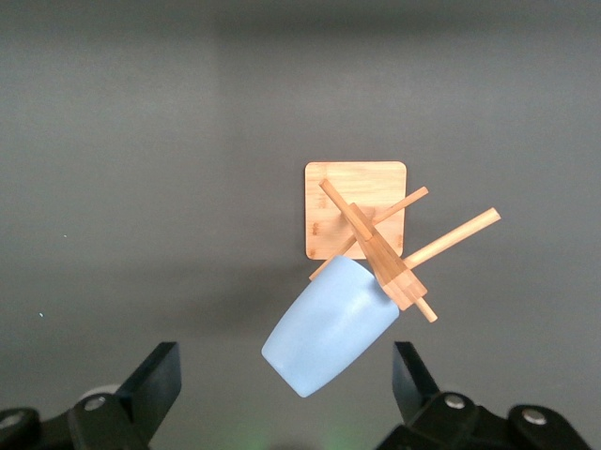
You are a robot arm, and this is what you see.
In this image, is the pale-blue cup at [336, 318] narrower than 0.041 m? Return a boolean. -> False
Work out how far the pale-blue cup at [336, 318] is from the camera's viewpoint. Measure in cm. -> 28.4
